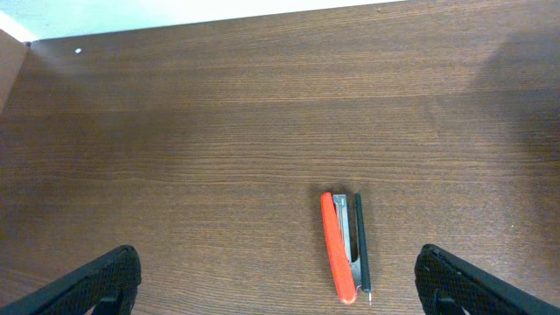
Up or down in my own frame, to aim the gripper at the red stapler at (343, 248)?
Down.
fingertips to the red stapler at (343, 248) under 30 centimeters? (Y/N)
Y.
